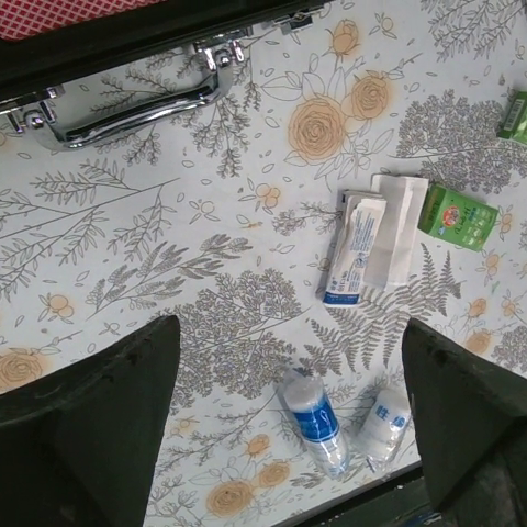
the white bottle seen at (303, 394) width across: 0.028 m
